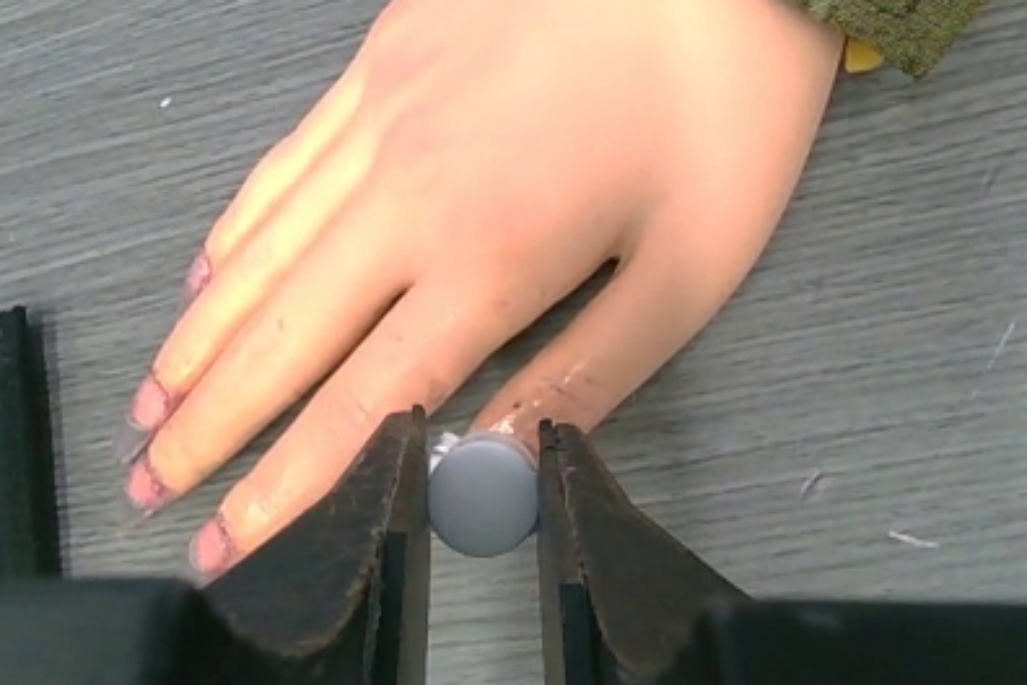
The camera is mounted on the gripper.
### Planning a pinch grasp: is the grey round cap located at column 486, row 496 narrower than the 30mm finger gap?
Yes

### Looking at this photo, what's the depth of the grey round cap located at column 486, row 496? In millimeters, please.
The camera sees the grey round cap located at column 486, row 496 at a depth of 129mm.

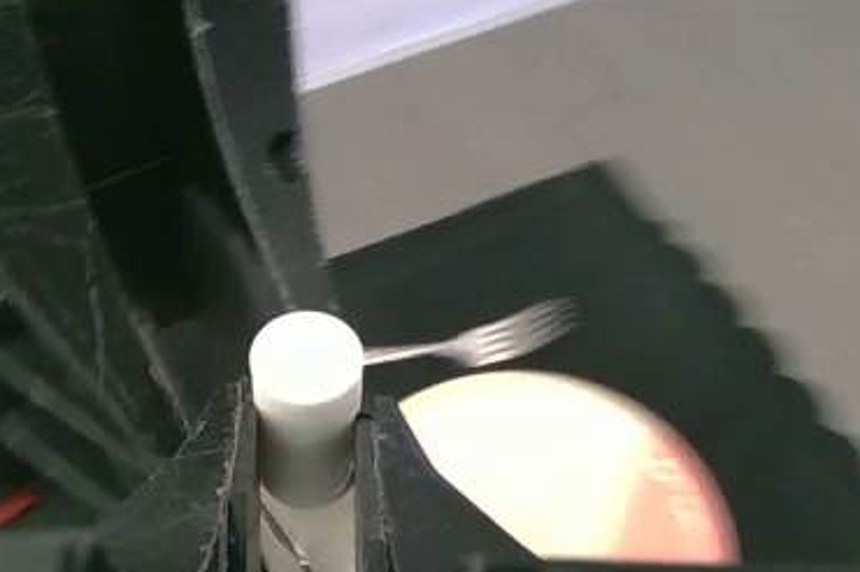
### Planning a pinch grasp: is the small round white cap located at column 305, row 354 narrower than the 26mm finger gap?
Yes

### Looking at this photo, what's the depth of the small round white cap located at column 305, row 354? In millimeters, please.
The camera sees the small round white cap located at column 305, row 354 at a depth of 127mm.

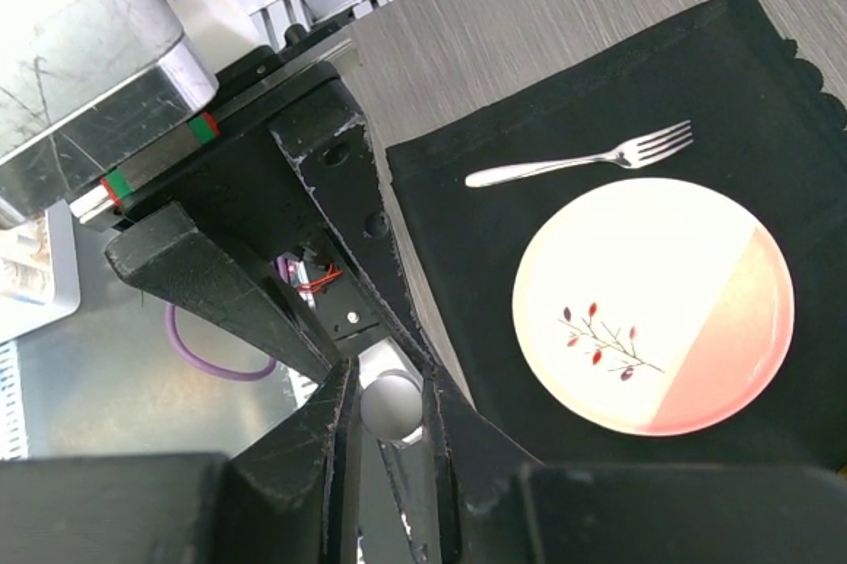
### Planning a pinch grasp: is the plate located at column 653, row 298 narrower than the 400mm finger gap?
Yes

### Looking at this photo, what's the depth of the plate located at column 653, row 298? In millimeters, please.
The camera sees the plate located at column 653, row 298 at a depth of 456mm.

